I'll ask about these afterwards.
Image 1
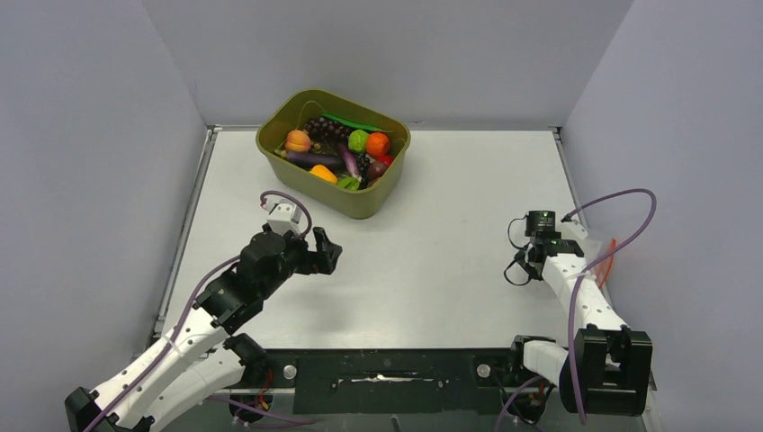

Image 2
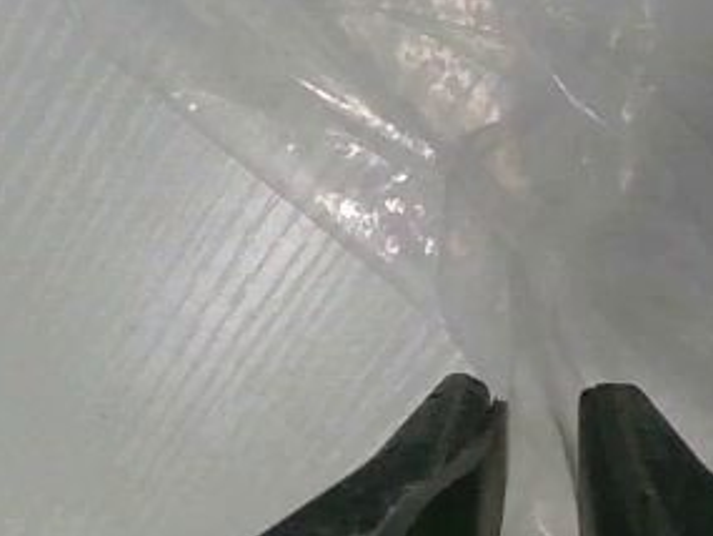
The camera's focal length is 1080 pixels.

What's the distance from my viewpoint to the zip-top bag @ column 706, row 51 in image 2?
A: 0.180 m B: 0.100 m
A
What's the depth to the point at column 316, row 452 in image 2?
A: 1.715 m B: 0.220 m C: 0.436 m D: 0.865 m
B
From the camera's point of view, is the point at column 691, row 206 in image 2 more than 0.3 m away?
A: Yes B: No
B
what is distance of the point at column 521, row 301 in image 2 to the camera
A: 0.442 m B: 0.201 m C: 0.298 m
B
